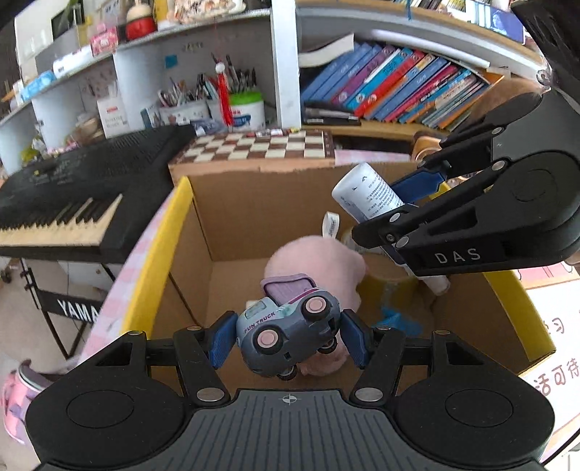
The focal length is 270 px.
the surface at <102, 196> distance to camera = 41.9 centimeters.
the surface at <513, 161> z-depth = 8.2 centimeters.
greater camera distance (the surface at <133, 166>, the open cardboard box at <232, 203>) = The surface at <133, 166>.
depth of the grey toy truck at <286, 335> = 12.5 centimeters.
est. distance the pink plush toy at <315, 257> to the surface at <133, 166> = 42.8 centimeters.
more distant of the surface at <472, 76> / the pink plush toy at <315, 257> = The surface at <472, 76>.
